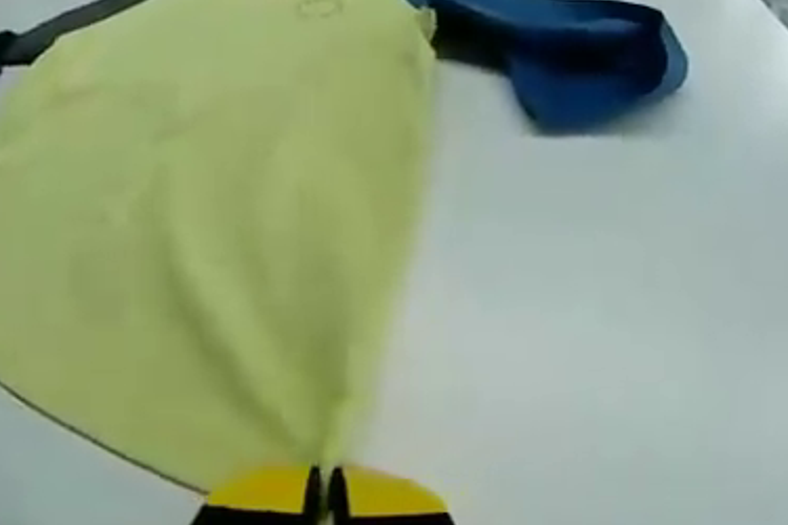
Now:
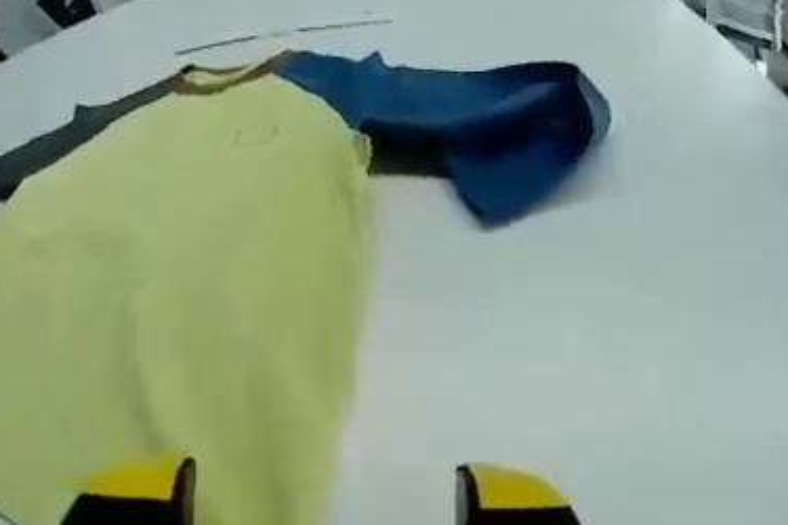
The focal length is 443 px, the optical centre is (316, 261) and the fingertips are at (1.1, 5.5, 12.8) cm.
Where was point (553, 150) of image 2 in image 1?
[620, 84]
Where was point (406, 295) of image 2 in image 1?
[463, 184]
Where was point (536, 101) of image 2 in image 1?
[614, 34]
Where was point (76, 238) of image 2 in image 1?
[110, 94]
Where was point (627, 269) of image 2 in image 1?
[687, 217]
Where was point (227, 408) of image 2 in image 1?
[271, 275]
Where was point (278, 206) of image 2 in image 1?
[335, 79]
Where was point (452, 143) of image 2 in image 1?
[518, 48]
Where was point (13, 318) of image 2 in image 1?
[22, 178]
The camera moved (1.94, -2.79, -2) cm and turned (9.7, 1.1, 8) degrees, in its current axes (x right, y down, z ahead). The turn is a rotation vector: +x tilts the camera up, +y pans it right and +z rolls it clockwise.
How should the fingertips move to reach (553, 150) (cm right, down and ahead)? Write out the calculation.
Same point in image 1: (620, 84)
Lens distortion: too large to triangulate
Estimated depth ≈ 23.3 cm
Right of the camera ≈ 14.2 cm
Down from the camera ≈ -6.6 cm
From the fingertips = (right, down, depth) − fingertips = (14.2, -6.6, 23.3) − (1.1, 5.5, 12.8) = (13.1, -12.1, 10.5) cm
Between the fingers? no
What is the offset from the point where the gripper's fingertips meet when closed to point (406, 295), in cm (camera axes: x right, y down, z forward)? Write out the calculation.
Same point in image 1: (463, 184)
Lens distortion: too large to triangulate
Estimated depth ≈ 19.8 cm
Right of the camera = (x − centre x) × depth ÷ focal length = (406 − 316) × 19.8 ÷ 443 = 4.0 cm
Down from the camera = (y − centre y) × depth ÷ focal length = (295 − 261) × 19.8 ÷ 443 = 1.5 cm
From the fingertips = (right, down, depth) − fingertips = (4.0, 1.5, 19.8) − (1.1, 5.5, 12.8) = (2.9, -4.0, 7.0) cm
Between the fingers? no
